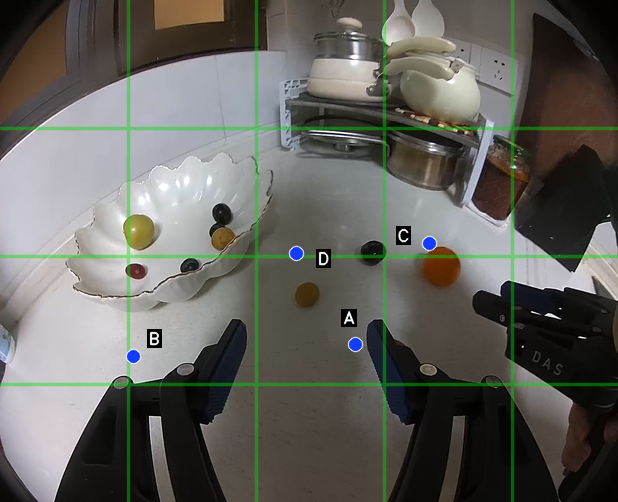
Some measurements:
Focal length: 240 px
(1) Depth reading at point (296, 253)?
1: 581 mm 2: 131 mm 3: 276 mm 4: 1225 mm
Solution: 3
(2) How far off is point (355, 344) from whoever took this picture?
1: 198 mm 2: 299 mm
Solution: 1
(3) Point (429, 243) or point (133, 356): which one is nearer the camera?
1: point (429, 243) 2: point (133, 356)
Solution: 2
